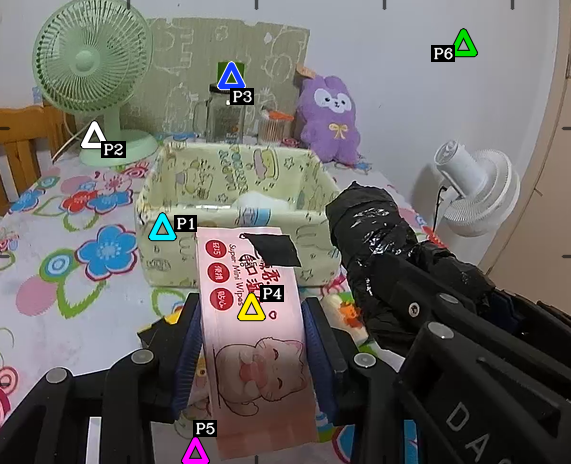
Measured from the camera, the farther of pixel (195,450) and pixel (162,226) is pixel (162,226).
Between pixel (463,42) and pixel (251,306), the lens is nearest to pixel (251,306).
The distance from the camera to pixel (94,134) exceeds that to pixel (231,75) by 9.9 cm.
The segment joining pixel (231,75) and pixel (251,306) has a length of 50.1 cm.
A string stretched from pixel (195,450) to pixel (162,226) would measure 17.9 cm.
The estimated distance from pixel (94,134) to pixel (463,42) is 107.5 cm.
